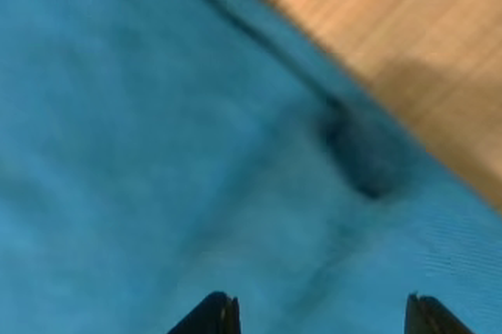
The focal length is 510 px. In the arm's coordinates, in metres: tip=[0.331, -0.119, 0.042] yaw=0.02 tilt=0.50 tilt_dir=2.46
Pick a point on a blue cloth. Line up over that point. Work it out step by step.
Blue cloth: at (128, 157)
Where the gripper would land: (392, 236)
Offset right in the image ≈ -0.097 m
Offset up in the image ≈ 0.015 m
Image right, in the arm's axes = (cos(yaw), sin(yaw)) = (cos(0.02), sin(0.02)) = (1.000, 0.020)
Image up, in the arm's axes = (-sin(yaw), cos(yaw)) = (-0.020, 1.000)
Move = offset right * image right + offset up * image up = -0.097 * (1.000, 0.020) + 0.015 * (-0.020, 1.000) = (-0.097, 0.013) m
New position = tip + move = (0.331, -0.119) + (-0.097, 0.013) = (0.234, -0.106) m
Distance to move = sqrt((-0.097)^2 + 0.013^2) = 0.098 m
Lined up already (within 0.02 m)? 0.098 >= 0.02, so no
